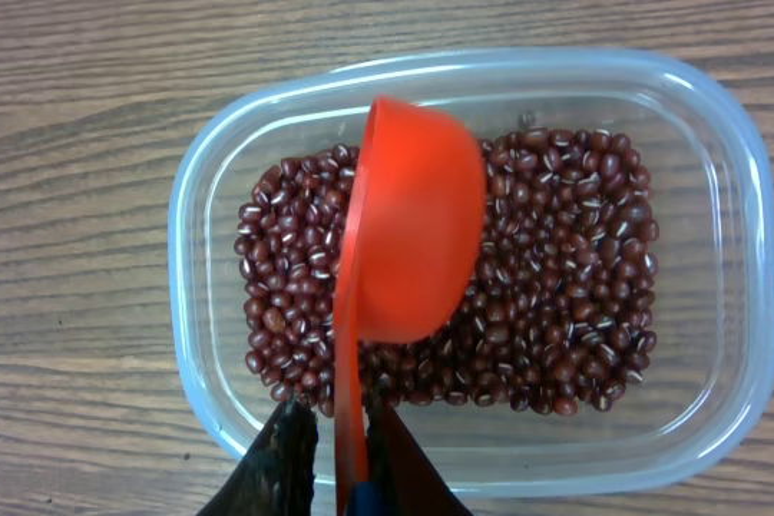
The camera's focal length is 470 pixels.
the bowl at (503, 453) lateral offset from jaws: Right by 6.5cm
camera depth of the bowl: 19.3cm
gripper-frame up/down to the bowl: Down by 8.4cm
